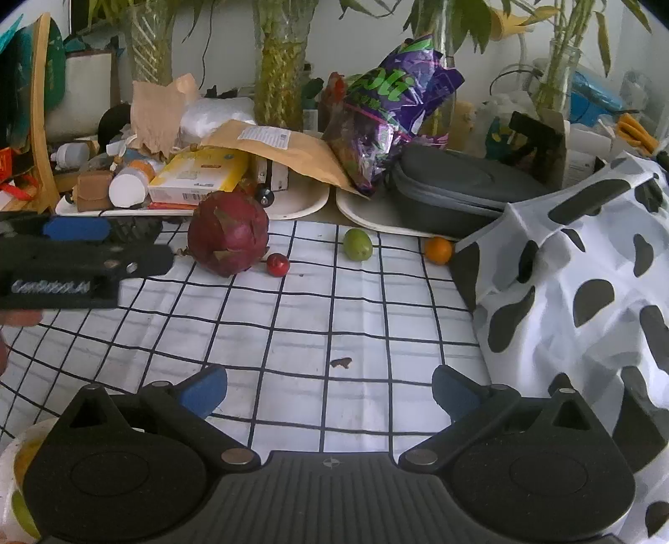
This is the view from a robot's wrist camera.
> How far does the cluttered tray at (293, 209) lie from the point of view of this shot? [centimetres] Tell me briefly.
The depth of the cluttered tray at (293, 209) is 35.1 cm.
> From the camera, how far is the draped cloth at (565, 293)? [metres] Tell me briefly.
From the viewpoint of this photo, the draped cloth at (565, 293) is 0.201 m away.
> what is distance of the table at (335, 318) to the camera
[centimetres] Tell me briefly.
The table at (335, 318) is at a depth of 25.7 cm.
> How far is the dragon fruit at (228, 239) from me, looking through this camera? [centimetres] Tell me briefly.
In camera coordinates, the dragon fruit at (228, 239) has a depth of 24.1 cm.
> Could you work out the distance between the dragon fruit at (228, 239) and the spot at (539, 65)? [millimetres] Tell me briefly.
Going straight from the dragon fruit at (228, 239) to the spot at (539, 65) covers 1041 mm.
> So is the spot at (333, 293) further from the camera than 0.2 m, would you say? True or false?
true
